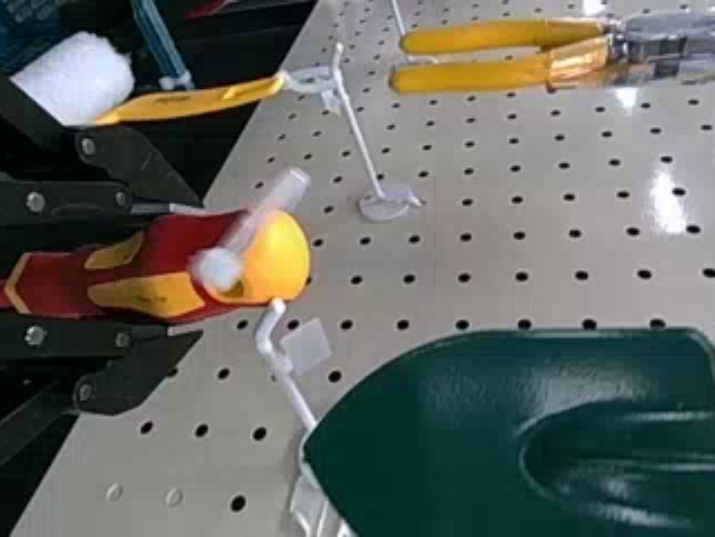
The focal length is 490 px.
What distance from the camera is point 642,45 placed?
0.640ft

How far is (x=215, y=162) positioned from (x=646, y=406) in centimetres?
36.3

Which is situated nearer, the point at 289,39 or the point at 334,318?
the point at 334,318

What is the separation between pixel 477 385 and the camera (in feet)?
0.361

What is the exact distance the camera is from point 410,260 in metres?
0.265

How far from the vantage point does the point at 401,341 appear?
0.763ft

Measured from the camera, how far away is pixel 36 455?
24.5cm

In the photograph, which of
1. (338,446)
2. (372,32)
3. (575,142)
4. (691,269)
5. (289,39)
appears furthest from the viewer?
(289,39)

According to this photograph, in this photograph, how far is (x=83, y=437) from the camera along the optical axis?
240 millimetres

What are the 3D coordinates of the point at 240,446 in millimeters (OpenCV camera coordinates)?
(-51, 78, 218)

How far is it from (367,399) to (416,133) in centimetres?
26.8

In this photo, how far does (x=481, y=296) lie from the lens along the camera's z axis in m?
0.238

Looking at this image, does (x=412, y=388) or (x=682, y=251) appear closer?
(x=412, y=388)

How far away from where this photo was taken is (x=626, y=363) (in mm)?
109

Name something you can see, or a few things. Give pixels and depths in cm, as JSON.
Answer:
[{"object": "green trowel", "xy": [477, 415], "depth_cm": 10.7}]

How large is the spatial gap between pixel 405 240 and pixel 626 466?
0.617 feet

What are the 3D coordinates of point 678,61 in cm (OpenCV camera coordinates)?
(13.4, -8.7, 19.0)

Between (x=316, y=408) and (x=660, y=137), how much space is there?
0.258 meters
